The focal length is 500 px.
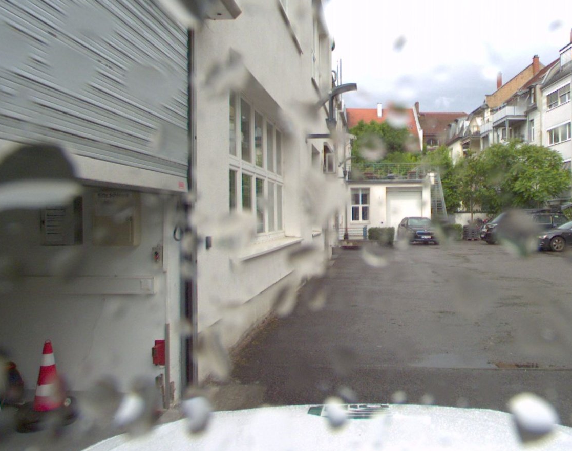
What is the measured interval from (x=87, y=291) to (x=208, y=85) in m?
1.99

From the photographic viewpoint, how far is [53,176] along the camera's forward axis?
2.42 m

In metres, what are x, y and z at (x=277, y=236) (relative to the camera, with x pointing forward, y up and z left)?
(9.64, -0.20, 0.10)

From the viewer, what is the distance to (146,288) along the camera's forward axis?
13.5ft

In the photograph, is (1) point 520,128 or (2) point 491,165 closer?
(2) point 491,165

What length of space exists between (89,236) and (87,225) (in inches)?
11.2

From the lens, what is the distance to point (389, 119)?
6363cm

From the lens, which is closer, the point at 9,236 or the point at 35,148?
the point at 35,148

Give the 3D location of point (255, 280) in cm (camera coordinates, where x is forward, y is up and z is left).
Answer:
(621, -67, 34)

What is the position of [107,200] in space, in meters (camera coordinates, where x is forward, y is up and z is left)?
(4.07, 0.19, 1.37)

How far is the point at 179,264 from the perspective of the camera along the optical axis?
4152 mm

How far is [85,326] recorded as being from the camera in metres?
4.24

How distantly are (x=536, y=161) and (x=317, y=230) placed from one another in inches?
1193

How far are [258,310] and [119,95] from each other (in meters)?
4.04

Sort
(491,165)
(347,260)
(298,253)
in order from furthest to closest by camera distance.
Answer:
1. (491,165)
2. (347,260)
3. (298,253)

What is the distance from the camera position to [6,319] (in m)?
4.36

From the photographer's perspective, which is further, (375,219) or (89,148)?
(375,219)

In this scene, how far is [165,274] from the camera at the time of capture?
4165 mm

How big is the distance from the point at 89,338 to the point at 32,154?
7.64ft

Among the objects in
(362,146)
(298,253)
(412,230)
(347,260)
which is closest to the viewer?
(298,253)

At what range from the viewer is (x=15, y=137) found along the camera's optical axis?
7.13ft

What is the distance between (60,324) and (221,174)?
186 centimetres

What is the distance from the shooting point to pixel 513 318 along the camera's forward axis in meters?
6.57
